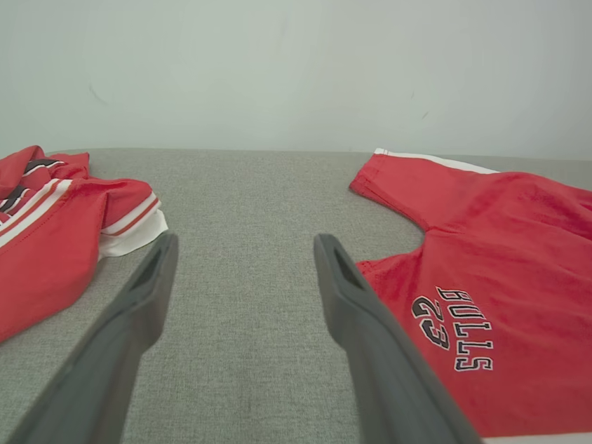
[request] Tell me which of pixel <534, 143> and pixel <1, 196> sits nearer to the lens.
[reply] It's pixel <1, 196>.
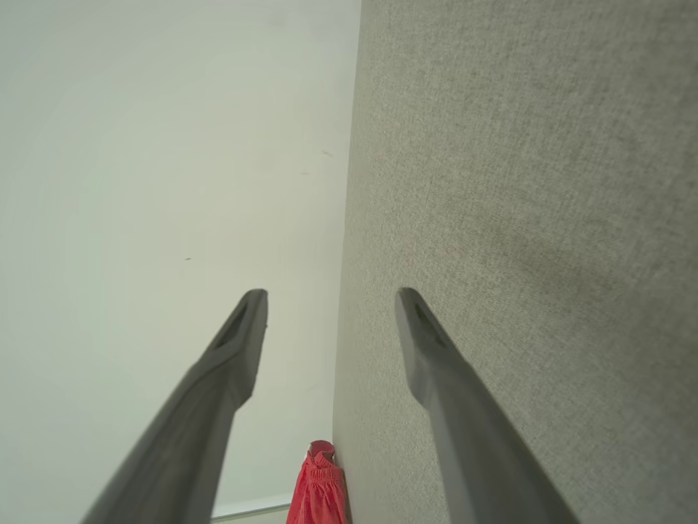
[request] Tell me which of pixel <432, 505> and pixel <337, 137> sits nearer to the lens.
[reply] It's pixel <432, 505>.
